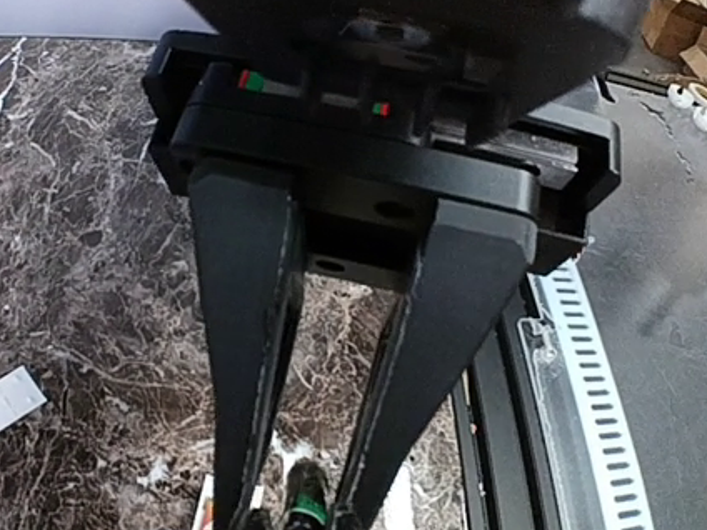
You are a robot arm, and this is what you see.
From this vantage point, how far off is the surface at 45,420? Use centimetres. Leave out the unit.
27.7
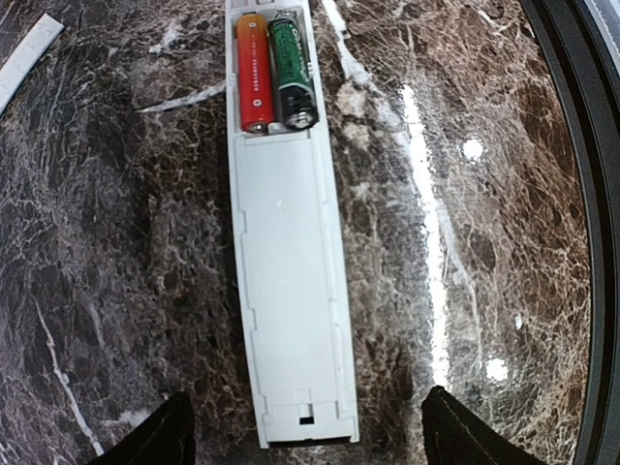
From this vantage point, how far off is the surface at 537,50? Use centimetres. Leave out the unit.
11.1
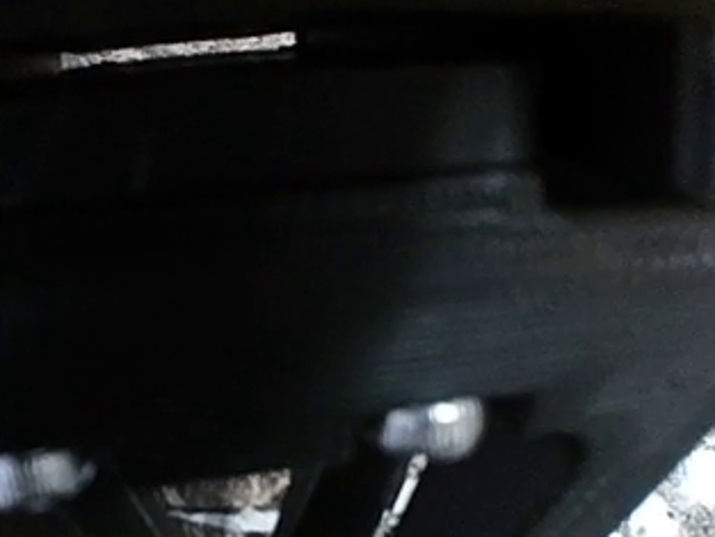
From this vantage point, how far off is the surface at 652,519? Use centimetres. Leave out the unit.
13.5
